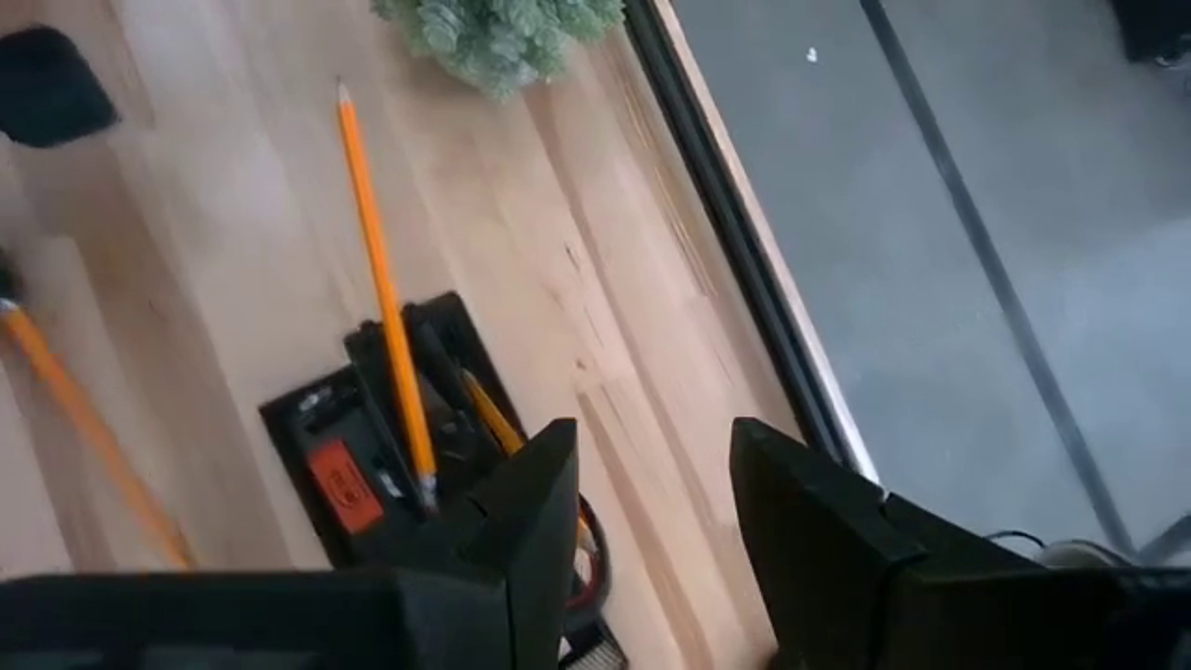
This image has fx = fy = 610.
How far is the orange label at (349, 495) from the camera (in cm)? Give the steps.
Actual span ≈ 4.9 cm
Edges: (322, 447), (368, 526)
Apparent span = √((368 - 322)² + (526 - 447)²) = 91 px
Distance = focal length × actual span / apparent span = 610 × 4.9 / 91 = 32.8 cm
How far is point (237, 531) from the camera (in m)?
0.31
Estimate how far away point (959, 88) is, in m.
1.65
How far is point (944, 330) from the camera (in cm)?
148.4
